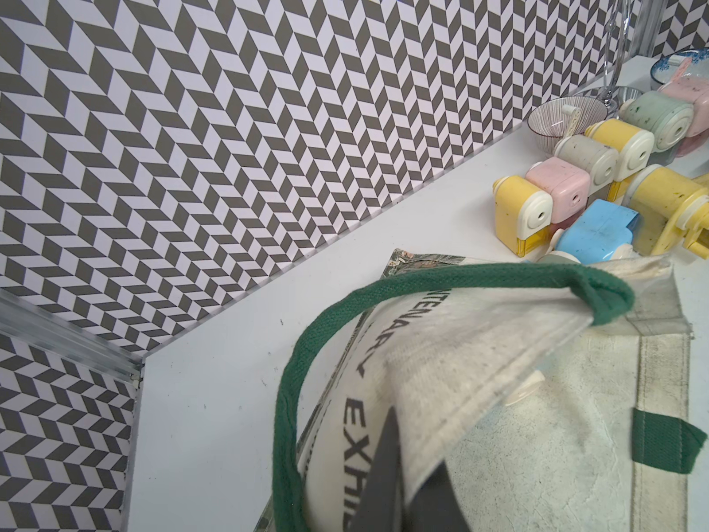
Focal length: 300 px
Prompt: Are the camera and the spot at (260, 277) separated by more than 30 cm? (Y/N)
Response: Y

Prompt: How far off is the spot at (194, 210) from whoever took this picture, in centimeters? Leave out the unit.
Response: 49.6

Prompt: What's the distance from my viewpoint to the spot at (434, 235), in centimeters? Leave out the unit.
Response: 54.0

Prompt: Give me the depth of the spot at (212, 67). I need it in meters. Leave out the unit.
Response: 0.406

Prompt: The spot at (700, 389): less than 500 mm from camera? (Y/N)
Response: Y

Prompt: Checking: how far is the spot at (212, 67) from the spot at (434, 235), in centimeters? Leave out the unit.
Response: 40.2

